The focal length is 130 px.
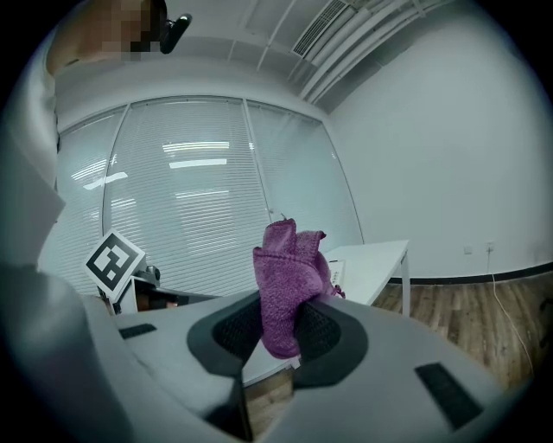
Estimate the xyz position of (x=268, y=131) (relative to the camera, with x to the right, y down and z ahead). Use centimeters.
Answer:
(-8.3, -86.9, 109.3)

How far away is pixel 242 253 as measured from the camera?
78.8cm

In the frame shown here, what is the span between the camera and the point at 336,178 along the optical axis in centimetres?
138.4

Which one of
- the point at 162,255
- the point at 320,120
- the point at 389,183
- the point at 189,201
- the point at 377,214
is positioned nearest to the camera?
the point at 162,255

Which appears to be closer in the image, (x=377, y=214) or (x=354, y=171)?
(x=377, y=214)

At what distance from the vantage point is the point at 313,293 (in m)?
0.084

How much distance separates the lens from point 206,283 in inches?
26.08

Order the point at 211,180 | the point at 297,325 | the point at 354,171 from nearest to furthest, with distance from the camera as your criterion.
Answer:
the point at 297,325, the point at 211,180, the point at 354,171

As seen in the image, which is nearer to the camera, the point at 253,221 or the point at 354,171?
the point at 253,221

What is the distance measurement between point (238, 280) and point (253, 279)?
3.87 inches

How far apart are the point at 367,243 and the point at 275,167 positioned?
51.89 inches

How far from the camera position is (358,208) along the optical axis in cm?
139.5

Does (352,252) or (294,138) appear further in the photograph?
(294,138)

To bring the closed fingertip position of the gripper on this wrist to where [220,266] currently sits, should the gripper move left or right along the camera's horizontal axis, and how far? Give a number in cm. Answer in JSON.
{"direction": "left", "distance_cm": 32.4}

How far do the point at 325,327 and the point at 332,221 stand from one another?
4.106ft

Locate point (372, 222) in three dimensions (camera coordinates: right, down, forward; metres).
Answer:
(1.060, -0.009, 1.262)

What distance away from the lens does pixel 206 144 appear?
815 millimetres

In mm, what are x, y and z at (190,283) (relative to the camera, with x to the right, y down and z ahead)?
(-487, 337, 623)

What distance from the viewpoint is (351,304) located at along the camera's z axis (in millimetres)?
69

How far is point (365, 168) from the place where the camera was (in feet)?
4.037

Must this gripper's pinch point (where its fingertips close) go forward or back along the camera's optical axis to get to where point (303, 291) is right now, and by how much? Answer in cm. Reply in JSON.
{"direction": "back", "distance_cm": 2.3}

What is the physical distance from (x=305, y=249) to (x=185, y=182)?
90.5 cm

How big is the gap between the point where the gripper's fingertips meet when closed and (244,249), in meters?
0.731

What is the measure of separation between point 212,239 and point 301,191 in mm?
789

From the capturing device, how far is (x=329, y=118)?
155.8cm

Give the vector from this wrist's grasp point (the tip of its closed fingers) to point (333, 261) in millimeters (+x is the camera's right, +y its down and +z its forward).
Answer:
(261, 117, 439)

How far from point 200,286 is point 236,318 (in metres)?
0.769
